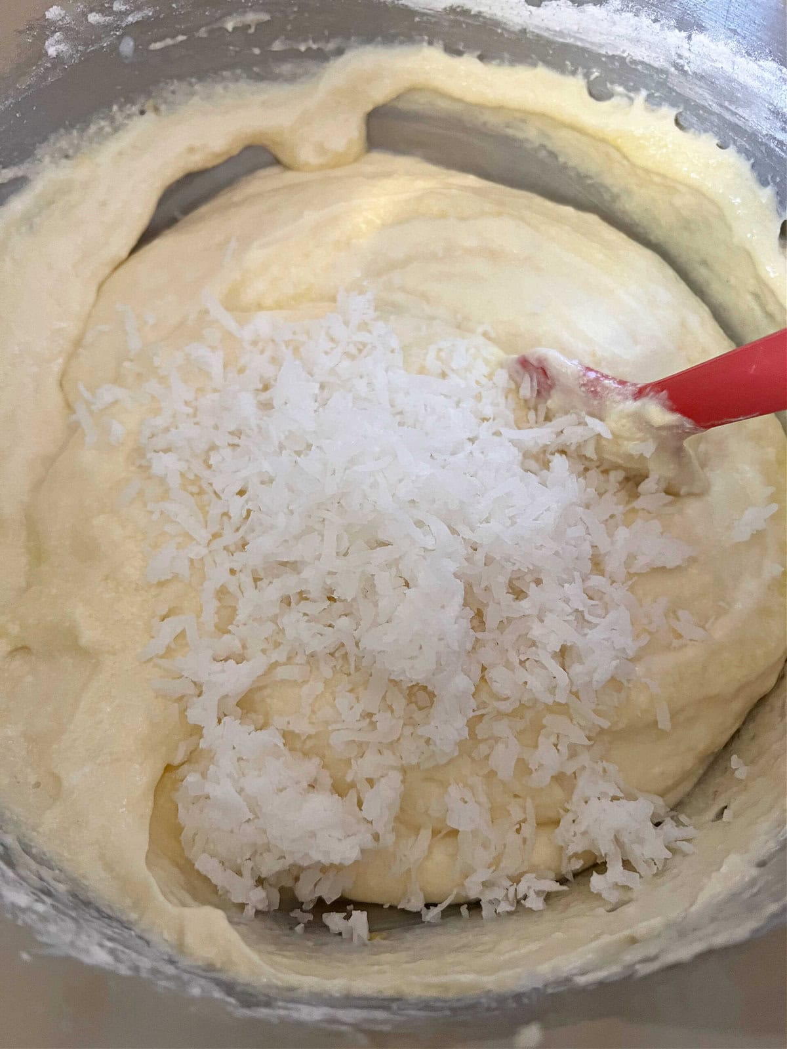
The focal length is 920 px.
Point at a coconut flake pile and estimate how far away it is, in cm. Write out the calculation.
Location: (387, 610)
Endpoints: (209, 295), (529, 903)
Span in the image = sqrt((529 - 209)^2 + (903 - 295)^2) = 687 px
Physical span ≈ 15.5 cm
Distance from the camera = focal length * physical span / span in the image = 920 * 15.5 / 687 = 20.8 cm
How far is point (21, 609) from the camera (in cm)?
21.9
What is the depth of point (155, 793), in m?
0.207
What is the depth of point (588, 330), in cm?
25.1
